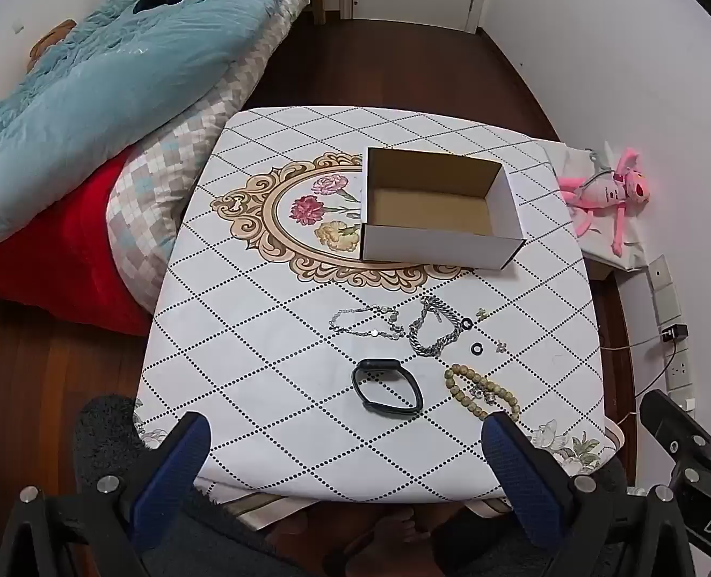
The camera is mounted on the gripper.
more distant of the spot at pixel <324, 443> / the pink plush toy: The pink plush toy.
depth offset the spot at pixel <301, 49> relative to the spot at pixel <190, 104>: 98 centimetres.
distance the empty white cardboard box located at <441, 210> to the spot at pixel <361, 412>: 27 centimetres.
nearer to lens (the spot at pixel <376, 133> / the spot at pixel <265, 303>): The spot at pixel <265, 303>.
